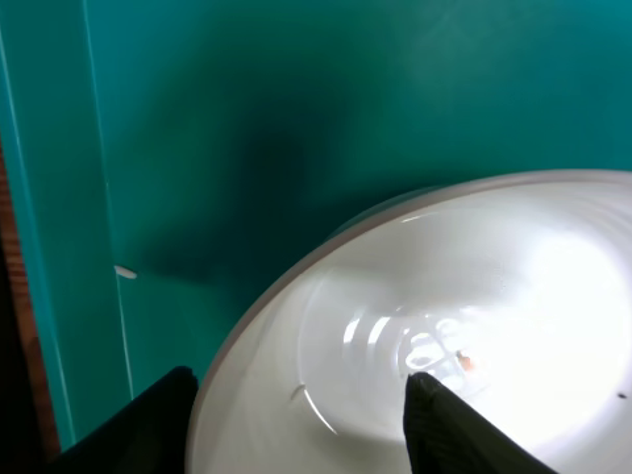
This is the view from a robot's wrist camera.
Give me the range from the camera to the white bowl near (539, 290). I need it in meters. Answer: Close to 0.110 meters.
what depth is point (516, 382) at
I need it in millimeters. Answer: Estimated at 124 millimeters.
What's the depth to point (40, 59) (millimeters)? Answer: Roughly 93 millimeters.
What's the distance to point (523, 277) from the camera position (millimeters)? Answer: The depth is 109 millimeters.
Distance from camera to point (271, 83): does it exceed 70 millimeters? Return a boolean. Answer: True
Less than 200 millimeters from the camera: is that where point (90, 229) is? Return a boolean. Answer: True
